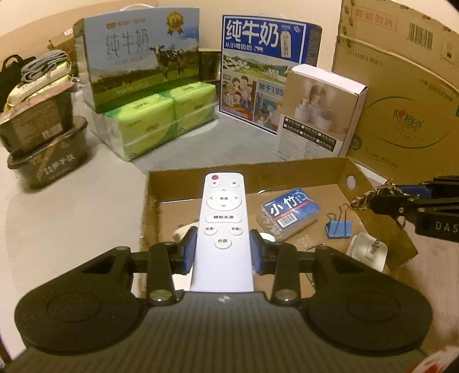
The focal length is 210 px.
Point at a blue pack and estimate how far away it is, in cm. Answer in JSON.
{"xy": [288, 214], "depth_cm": 27.2}
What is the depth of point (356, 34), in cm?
28.7
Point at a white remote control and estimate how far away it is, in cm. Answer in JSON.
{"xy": [223, 227], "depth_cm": 14.9}
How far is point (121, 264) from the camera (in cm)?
7.5
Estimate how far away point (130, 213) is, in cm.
29.8
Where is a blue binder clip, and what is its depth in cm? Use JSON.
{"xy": [338, 227], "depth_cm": 27.4}
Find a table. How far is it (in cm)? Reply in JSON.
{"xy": [72, 215], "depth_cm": 28.3}
